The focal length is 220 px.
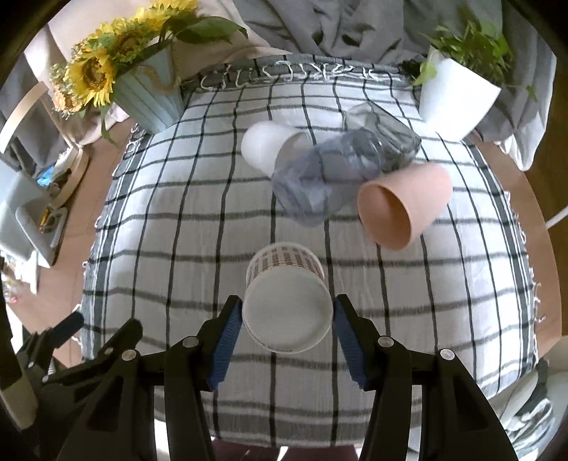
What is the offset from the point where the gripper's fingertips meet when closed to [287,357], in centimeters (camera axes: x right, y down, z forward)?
(-0.1, 7.2, 5.9)

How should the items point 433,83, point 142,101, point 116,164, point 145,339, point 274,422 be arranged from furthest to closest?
point 116,164
point 142,101
point 433,83
point 145,339
point 274,422

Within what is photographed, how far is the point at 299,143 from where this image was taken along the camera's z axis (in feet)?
0.704

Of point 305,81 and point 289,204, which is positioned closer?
point 289,204

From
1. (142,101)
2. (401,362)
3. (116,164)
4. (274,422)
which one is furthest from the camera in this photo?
(116,164)

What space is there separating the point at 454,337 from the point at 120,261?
42.9 centimetres

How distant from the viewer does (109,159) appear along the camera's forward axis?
0.339 m

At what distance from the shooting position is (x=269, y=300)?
106 millimetres

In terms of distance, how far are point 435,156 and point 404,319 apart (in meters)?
0.255

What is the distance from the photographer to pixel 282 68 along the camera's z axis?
0.342 metres

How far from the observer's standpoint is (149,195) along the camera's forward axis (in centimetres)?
27.1

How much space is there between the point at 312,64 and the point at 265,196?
0.322 m

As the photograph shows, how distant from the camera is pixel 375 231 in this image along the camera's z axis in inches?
8.74

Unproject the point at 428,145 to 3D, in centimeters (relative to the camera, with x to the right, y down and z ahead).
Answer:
(23.1, -16.0, 27.6)

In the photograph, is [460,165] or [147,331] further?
[460,165]

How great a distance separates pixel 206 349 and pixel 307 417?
0.163m

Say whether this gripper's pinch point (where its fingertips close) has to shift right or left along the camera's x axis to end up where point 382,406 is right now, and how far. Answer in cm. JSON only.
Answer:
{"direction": "right", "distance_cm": 2.6}

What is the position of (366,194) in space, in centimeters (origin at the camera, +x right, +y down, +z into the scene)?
(8.1, -5.0, 21.1)

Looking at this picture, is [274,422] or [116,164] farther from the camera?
[116,164]

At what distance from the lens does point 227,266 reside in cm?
22.6

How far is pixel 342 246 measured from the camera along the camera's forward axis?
0.225 meters

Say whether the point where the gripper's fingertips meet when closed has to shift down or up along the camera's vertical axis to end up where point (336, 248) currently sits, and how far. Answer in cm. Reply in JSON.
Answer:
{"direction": "up", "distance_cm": 3.2}

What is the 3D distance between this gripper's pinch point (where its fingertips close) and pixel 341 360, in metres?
0.105

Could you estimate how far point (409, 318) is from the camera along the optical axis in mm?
190

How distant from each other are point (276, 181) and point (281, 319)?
0.136m

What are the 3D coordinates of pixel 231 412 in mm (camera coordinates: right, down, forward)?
(-56, 170, 167)

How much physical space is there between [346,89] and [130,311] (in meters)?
0.512
